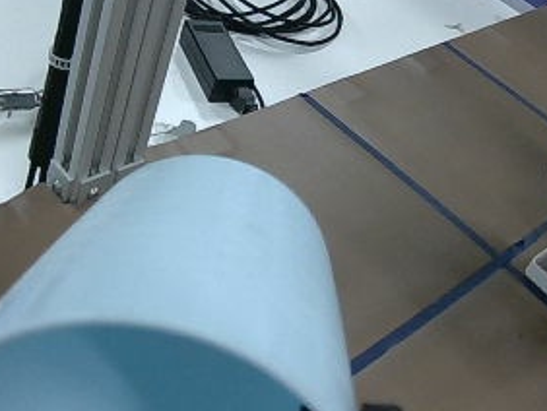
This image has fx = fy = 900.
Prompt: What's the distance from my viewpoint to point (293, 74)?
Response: 39 inches

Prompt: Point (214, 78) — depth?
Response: 36 inches

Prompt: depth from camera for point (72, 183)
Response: 25 inches

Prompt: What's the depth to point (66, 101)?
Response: 23 inches

